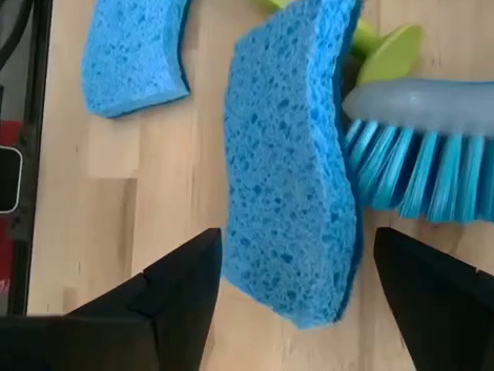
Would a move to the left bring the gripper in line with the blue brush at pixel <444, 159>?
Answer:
no
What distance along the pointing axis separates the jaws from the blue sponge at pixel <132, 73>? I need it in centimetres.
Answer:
9.7 cm
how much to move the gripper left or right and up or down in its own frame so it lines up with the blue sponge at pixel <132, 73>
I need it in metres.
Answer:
0.086 m to the left and 0.046 m up
